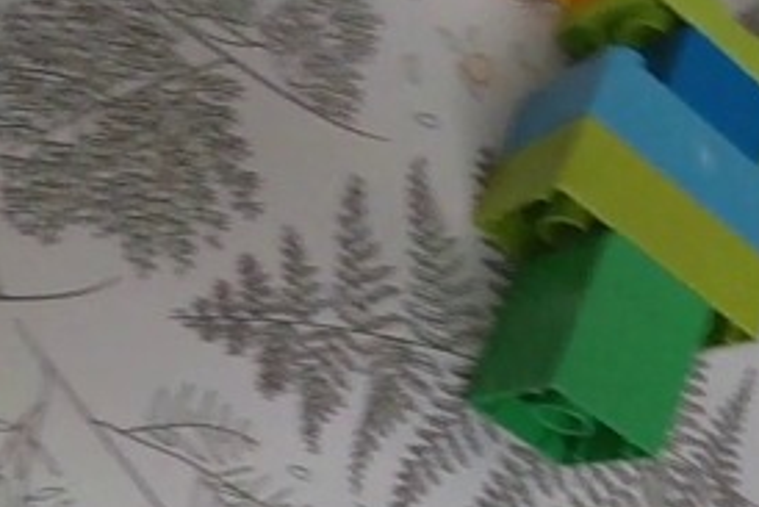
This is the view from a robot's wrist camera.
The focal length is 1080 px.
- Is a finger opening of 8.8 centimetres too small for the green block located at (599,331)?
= No
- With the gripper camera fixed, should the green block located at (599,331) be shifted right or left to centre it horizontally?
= left
